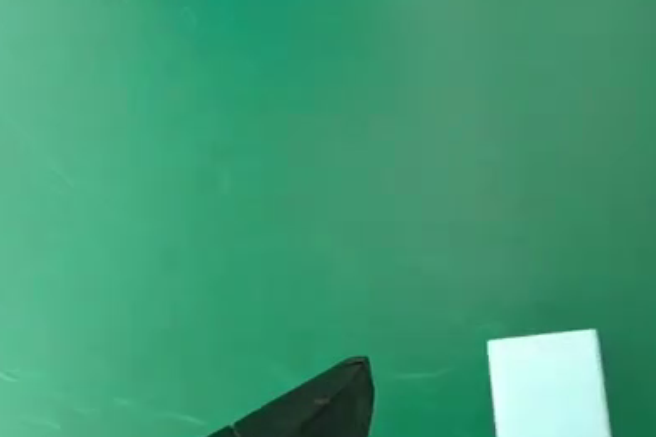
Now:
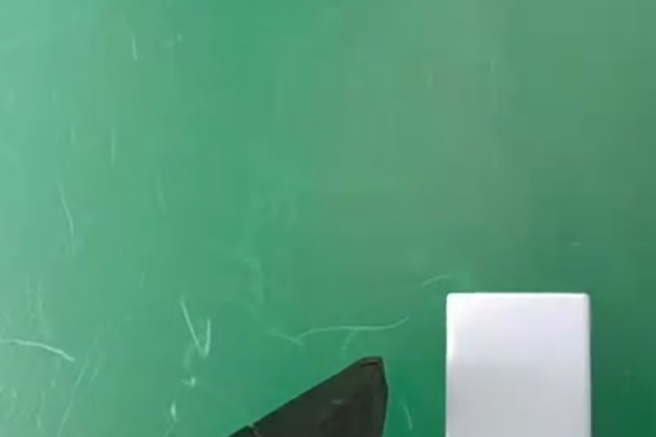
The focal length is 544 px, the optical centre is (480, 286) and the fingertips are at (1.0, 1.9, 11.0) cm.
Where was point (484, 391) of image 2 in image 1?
[524, 416]
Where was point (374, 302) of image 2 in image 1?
[426, 356]
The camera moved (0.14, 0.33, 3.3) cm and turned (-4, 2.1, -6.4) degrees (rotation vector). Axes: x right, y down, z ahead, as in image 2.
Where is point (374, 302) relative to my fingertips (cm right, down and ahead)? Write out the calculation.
Same point in image 1: (426, 356)
Lens distortion: small
Without the rotation = (426, 356) rotated by (4, -2.1, 6.4) degrees = (401, 310)
Shift in x = 401 − 374 = 27 px
Pixels from centre = 401 − 480 = -79 px
Depth = (focal length × move right − pixels from centre × move ahead) / shift = (544 × 0.14 − (-79) × 3.3) / 27 = (76.16 − (-260.7)) / 27 = 336.86 / 27 = 12.5 cm
Right of the camera = (x − centre x) × depth / focal length = (374 − 480) × 12.5 / 544 = -2.4 cm
Down from the camera = (y − centre y) × depth / focal length = (302 − 286) × 12.5 / 544 = 0.4 cm
From the fingertips = (right, down, depth) − fingertips = (-2.4, 0.4, 12.5) − (1.0, 1.9, 11.0) = (-3.4, -1.5, 1.5) cm
Between the fingers? no
